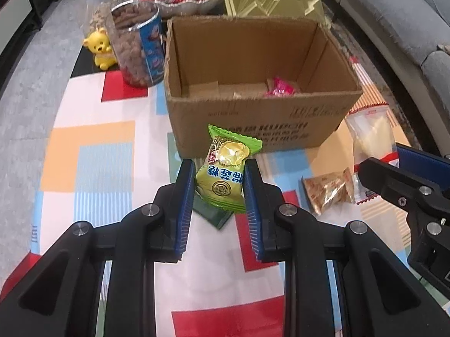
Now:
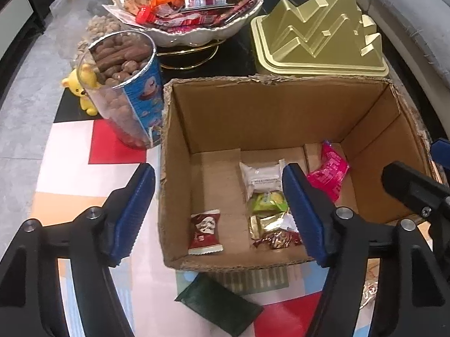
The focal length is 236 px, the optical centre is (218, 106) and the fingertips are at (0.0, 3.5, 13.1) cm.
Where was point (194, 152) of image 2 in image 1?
[183, 84]
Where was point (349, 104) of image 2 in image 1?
[291, 40]
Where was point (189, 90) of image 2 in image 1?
[182, 25]
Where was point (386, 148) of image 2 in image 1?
[324, 75]
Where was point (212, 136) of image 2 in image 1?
[197, 68]
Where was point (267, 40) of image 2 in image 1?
[235, 7]
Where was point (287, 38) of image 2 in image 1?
[248, 3]
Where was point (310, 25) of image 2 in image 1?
out of view
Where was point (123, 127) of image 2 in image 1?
[131, 68]
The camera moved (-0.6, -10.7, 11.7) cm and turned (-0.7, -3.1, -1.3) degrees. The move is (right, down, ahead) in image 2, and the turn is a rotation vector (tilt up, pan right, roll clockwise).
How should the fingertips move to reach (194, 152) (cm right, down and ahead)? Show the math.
In image 1: (183, 84)
Lens distortion: small
Corrected for the turn = (183, 84) rotated by (0.7, 3.1, 1.3) degrees = (196, 81)
Shift in y = 81 − 152 = -71 px
Pixels from centre = 81 − 106 = -25 px
Depth = (focal length × move down − pixels from centre × move ahead) / shift = (236 × (-10.7) − (-25) × 11.7) / (-71) = (-2525.2 − (-292.5)) / (-71) = -2232.7 / (-71) = 31.4 cm
Right of the camera = (x − centre x) × depth / focal length = (194 − 218) × 31.4 / 236 = -3.2 cm
Down from the camera = (y − centre y) × depth / focal length = (152 − 106) × 31.4 / 236 = 6.1 cm
Offset = (right, down, depth) − fingertips = (-3.2, 6.1, 31.4) − (0.0, 3.5, 13.1) = (-3.2, 2.6, 18.3) cm
Between the fingers? no
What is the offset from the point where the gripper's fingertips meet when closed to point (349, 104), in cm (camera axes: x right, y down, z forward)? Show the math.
In image 1: (291, 40)
Lens distortion: too large to triangulate
Depth ≈ 23.5 cm
Right of the camera ≈ 14.7 cm
Down from the camera ≈ -0.3 cm
Offset = (right, down, depth) − fingertips = (14.7, -0.3, 23.5) − (0.0, 3.5, 13.1) = (14.7, -3.8, 10.4) cm
Between the fingers? no
